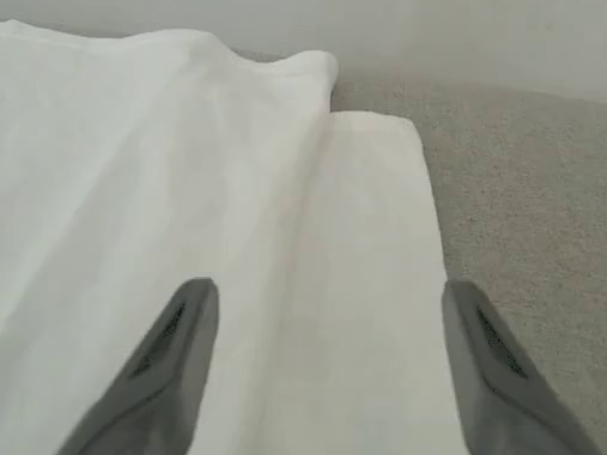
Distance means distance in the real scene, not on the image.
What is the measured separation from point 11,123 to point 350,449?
0.567 feet

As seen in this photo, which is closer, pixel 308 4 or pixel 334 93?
pixel 334 93

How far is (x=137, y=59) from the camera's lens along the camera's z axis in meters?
0.276

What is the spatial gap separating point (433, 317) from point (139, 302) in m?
0.087

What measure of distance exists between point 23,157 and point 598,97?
1.358 feet

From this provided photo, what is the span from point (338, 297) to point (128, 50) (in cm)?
17.6

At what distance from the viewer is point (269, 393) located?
154 mm

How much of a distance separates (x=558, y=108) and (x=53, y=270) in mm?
273

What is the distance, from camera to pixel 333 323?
0.174m

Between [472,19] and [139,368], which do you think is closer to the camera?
[139,368]

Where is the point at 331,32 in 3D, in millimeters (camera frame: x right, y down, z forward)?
(20, -145, 438)

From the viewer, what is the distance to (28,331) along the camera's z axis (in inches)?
6.14

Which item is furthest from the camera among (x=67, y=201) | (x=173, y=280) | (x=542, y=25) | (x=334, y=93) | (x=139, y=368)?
(x=542, y=25)

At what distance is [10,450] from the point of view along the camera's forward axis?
13.3 centimetres

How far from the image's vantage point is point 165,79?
256 mm

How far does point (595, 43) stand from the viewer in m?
0.420

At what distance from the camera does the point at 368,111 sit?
265 millimetres

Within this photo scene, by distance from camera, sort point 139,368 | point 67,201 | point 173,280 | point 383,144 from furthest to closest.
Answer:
point 383,144
point 67,201
point 173,280
point 139,368

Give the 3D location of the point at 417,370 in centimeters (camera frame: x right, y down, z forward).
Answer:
(3.2, 4.0, 16.6)

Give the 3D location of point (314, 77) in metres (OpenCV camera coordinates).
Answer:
(0.005, -0.070, 0.276)

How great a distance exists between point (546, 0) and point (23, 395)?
1.324 ft

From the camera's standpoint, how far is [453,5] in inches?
16.25
